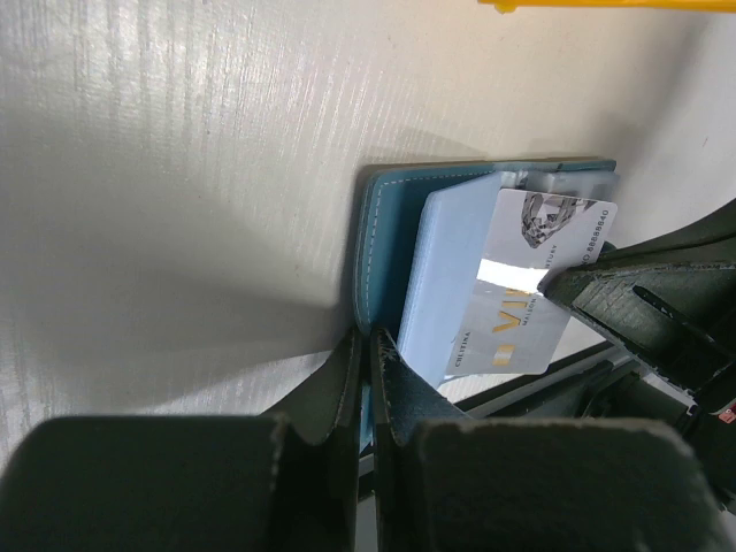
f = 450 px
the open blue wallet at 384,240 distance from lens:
12.7 cm.
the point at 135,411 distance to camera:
10.9 cm.
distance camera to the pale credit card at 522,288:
18.7 cm.
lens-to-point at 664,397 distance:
43.6 cm.
